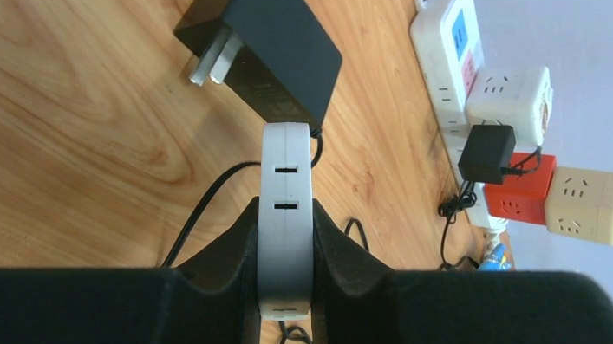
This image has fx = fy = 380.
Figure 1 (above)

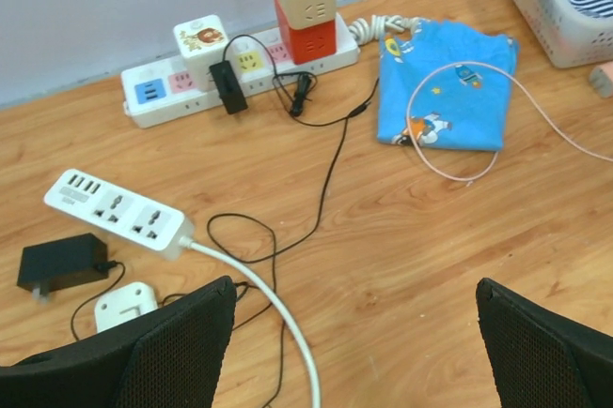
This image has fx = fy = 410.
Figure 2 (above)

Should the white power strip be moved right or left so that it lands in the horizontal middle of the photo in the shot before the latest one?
left
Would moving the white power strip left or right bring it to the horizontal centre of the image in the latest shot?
right
